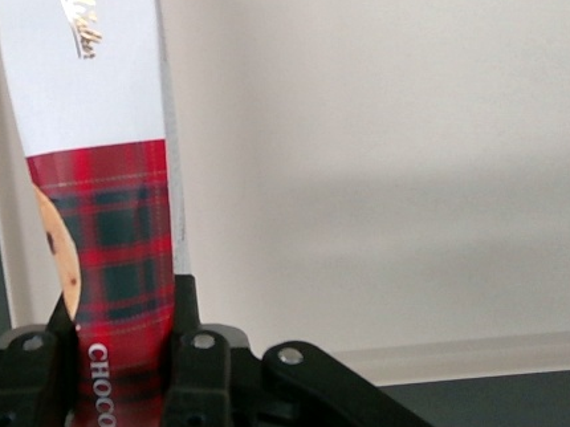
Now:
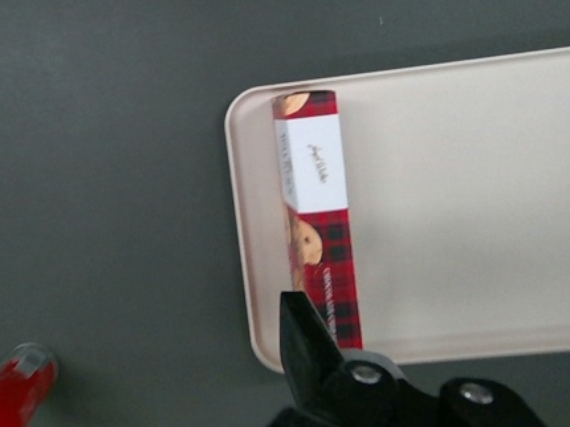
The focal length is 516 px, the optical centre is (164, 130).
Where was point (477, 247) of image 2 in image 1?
[363, 207]
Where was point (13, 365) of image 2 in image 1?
out of view
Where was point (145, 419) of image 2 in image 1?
out of view
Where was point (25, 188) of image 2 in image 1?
out of view
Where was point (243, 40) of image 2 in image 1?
out of view
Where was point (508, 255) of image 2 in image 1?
[406, 219]
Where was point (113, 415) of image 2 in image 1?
out of view
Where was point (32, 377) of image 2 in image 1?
out of view
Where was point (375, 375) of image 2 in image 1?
on the gripper
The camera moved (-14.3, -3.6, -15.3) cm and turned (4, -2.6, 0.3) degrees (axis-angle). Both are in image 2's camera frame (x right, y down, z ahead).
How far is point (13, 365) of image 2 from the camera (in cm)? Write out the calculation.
Match in image 1: out of view, so can't triangulate
Estimated depth ≈ 47.5 cm
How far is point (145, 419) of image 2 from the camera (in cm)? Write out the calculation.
Match in image 1: out of view, so can't triangulate
Estimated depth ≈ 48.2 cm
